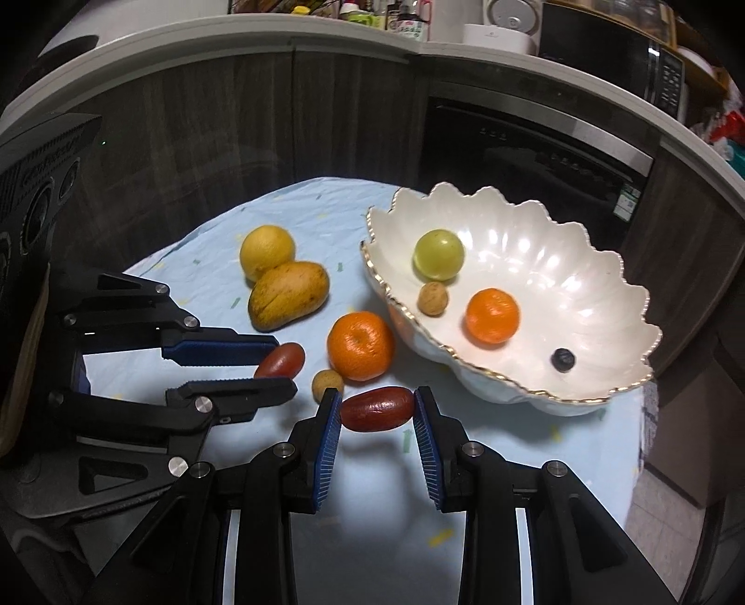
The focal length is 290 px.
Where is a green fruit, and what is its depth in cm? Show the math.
Location: (438, 251)
Edge pixels: (414, 251), (464, 258)
Span in the image = √((464 − 414)² + (258 − 251)²) = 50 px
Real span ≈ 4.6 cm
Depth = focal length × real span / span in the image = 290 × 4.6 / 50 = 26.7 cm
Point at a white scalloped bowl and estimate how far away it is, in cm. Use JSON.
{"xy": [575, 299], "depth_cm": 26.0}
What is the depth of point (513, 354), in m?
0.21
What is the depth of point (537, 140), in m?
0.49
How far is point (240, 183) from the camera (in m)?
0.44
